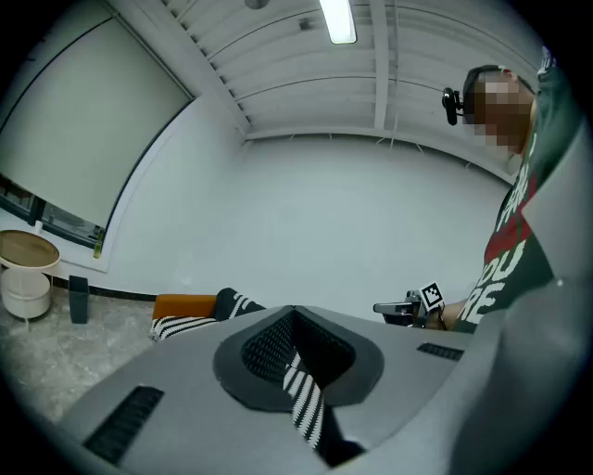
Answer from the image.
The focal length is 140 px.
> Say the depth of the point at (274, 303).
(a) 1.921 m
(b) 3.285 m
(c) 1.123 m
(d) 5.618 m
c
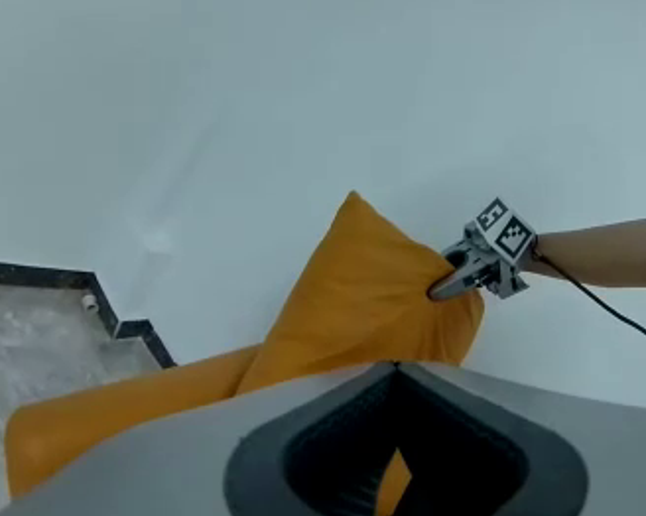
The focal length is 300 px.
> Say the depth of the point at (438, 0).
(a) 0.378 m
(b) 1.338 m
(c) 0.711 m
c
